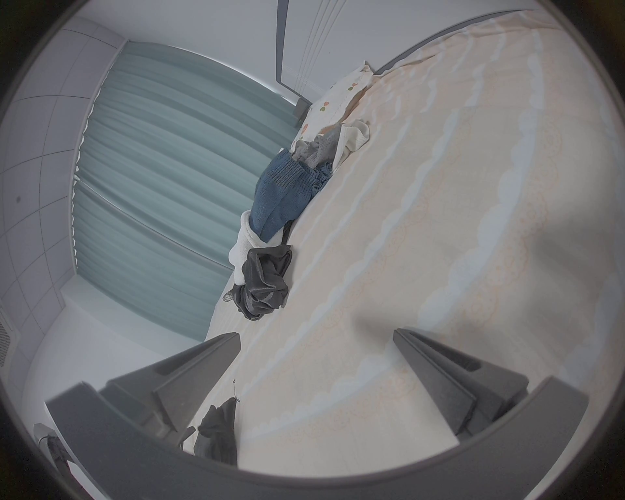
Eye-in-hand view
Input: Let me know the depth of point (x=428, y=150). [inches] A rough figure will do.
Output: about 5 inches
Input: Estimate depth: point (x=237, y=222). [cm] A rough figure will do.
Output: about 155 centimetres
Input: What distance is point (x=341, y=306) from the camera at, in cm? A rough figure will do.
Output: about 15 centimetres
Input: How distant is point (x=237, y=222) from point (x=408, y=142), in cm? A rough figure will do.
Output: about 163 centimetres
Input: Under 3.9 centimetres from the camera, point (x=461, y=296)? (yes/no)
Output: no
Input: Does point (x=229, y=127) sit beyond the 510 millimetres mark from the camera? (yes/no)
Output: yes
